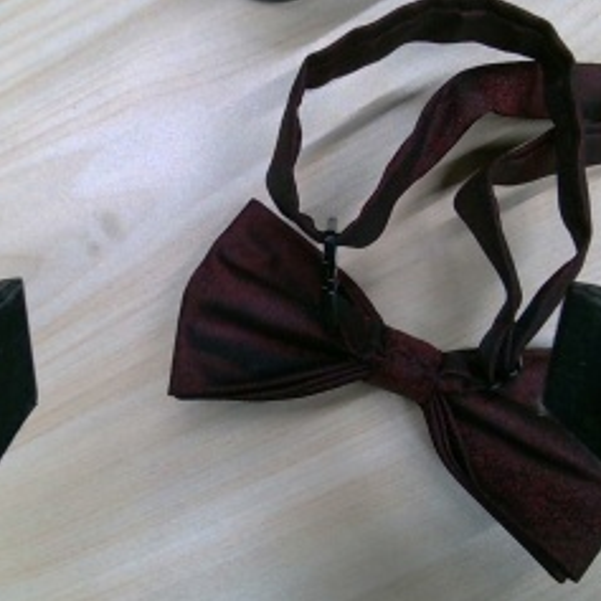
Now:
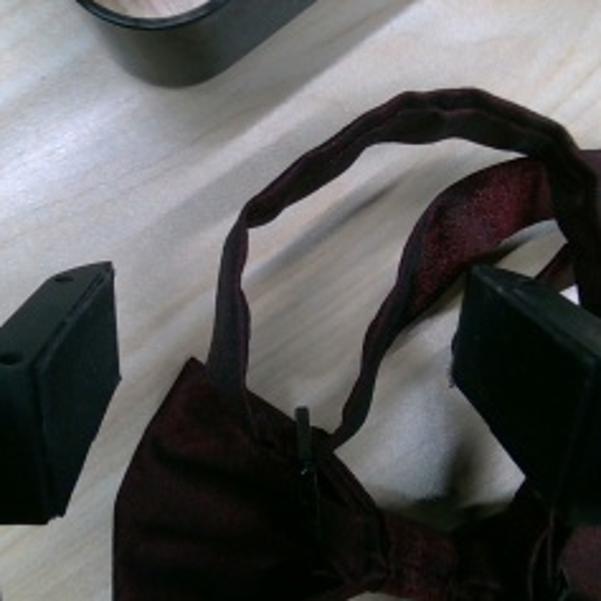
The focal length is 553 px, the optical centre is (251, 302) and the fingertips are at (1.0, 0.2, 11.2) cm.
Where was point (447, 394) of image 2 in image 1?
[448, 258]
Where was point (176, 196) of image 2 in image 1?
[260, 81]
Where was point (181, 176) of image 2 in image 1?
[266, 66]
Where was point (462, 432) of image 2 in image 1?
[458, 293]
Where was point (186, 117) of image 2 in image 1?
[274, 25]
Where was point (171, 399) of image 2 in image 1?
[236, 223]
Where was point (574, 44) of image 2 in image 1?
out of view
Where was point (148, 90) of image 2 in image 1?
[249, 3]
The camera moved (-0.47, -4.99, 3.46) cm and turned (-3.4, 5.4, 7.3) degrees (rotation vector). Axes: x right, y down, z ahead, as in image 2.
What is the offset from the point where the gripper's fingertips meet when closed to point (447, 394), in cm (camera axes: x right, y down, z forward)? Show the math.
Same point in image 1: (448, 258)
Lens distortion: small
Without the rotation = (448, 258) rotated by (3.4, -5.4, -7.3) degrees = (383, 206)
Parallax in y = 206 - 394 = -188 px
Pixels from centre = 206 - 302 = -96 px
Depth = (focal length * move down - pixels from centre * move ahead) / parallax = (553 * (-4.99) - (-96) * 3.46) / (-188) = (-2759.47 - (-332.16)) / (-188) = -2427.31 / (-188) = 12.9 cm
Right of the camera = (x - centre x) * depth / focal length = (447 - 251) * 12.9 / 553 = 4.6 cm
Down from the camera = (y - centre y) * depth / focal length = (394 - 302) * 12.9 / 553 = 2.1 cm
Offset = (right, down, depth) - fingertips = (4.6, 2.1, 12.9) - (1.0, 0.2, 11.2) = (3.6, 1.9, 1.7) cm
Between the fingers? no
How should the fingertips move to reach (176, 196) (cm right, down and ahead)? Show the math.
Same point in image 1: (260, 81)
Lens distortion: small
Without the rotation = (260, 81) rotated by (3.4, -5.4, -7.3) degrees = (176, 45)
Parallax in y = 45 - 196 = -151 px
Pixels from centre = 45 - 302 = -257 px
Depth = (focal length * move down - pixels from centre * move ahead) / parallax = (553 * (-4.99) - (-257) * 3.46) / (-151) = (-2759.47 - (-889.22)) / (-151) = -1870.25 / (-151) = 12.4 cm
Right of the camera = (x - centre x) * depth / focal length = (176 - 251) * 12.4 / 553 = -1.7 cm
Down from the camera = (y - centre y) * depth / focal length = (196 - 302) * 12.4 / 553 = -2.4 cm
Offset = (right, down, depth) - fingertips = (-1.7, -2.4, 12.4) - (1.0, 0.2, 11.2) = (-2.7, -2.6, 1.2) cm
Between the fingers? no
